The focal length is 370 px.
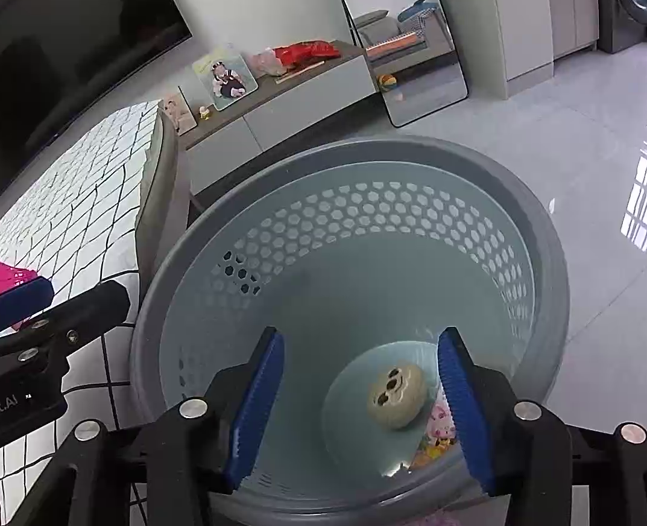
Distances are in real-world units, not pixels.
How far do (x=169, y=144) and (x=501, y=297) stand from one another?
15.04 inches

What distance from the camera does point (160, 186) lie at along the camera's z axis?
32.8cm

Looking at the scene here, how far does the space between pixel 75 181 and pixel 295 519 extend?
1.787ft

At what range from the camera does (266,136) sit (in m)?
1.404

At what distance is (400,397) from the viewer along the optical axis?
1.157 feet

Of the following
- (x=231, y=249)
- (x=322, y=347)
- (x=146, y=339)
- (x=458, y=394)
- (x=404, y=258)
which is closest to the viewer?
(x=458, y=394)

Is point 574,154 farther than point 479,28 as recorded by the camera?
No

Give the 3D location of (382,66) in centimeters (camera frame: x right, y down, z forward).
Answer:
(23.3, -82.3, 138.7)

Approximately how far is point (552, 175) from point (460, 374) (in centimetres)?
124.8

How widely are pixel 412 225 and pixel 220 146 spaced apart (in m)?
1.241

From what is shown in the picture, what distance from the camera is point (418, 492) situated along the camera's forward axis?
11.0 centimetres

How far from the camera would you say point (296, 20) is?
51.83 inches

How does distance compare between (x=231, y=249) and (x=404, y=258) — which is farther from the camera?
(x=404, y=258)

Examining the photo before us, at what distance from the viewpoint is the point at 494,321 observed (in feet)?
0.830

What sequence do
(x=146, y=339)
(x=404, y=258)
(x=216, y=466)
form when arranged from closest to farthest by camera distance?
1. (x=216, y=466)
2. (x=146, y=339)
3. (x=404, y=258)

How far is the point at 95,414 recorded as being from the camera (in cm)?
18.2

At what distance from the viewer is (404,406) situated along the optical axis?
344 mm

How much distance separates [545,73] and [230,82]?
1447 millimetres

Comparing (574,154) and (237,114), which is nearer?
(574,154)

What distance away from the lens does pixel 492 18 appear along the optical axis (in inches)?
44.95

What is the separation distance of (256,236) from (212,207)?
0.156ft

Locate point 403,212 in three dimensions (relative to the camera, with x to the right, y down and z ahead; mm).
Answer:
(65, -42, 299)

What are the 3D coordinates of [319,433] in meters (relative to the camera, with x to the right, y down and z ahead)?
(-0.007, 0.194, 0.392)
